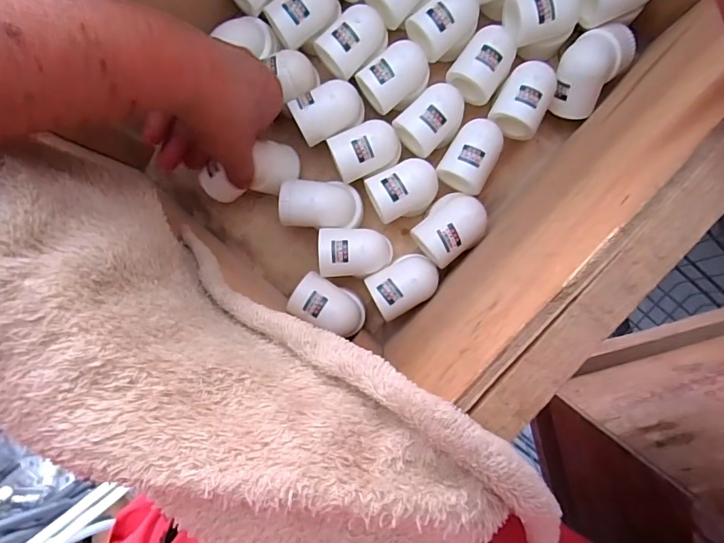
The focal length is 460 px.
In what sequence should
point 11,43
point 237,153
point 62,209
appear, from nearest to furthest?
point 11,43, point 62,209, point 237,153

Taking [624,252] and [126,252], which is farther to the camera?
[126,252]

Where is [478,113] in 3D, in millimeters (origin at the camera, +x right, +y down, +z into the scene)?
(88, -119, 349)

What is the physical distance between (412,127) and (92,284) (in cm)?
24.2

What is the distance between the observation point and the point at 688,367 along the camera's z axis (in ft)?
1.30

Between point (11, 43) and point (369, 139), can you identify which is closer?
point (11, 43)

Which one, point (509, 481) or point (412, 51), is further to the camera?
point (412, 51)

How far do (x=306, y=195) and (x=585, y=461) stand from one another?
0.32 meters

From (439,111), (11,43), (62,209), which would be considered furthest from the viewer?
(439,111)

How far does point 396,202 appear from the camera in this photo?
0.33m

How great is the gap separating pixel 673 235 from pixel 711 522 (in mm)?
185

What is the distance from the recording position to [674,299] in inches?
17.59

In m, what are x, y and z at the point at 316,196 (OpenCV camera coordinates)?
(-0.033, -0.054, 0.333)

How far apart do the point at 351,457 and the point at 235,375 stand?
0.163 feet

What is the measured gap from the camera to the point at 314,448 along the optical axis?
12.2cm

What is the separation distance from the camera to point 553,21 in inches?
12.90

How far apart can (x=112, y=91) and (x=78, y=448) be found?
0.13 metres

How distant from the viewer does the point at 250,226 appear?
38.6cm

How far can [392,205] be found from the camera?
1.076ft

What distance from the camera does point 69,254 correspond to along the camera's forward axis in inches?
5.86

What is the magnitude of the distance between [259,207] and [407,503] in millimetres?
308

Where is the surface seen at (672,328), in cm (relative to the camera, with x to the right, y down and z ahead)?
(29.9, 5.5, 44.4)

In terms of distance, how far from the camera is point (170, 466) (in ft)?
0.38
